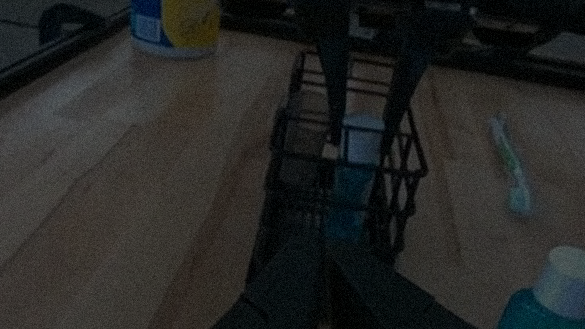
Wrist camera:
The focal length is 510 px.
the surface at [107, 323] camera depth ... 10.7 inches
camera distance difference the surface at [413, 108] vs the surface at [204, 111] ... 3.2 inches
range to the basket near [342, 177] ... 11.1 inches
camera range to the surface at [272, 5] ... 11.5 inches
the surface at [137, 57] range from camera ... 23.3 inches
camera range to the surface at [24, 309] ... 10.6 inches
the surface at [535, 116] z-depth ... 24.0 inches
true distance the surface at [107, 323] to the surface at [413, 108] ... 16.3 inches
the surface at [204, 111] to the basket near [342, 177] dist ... 9.8 inches
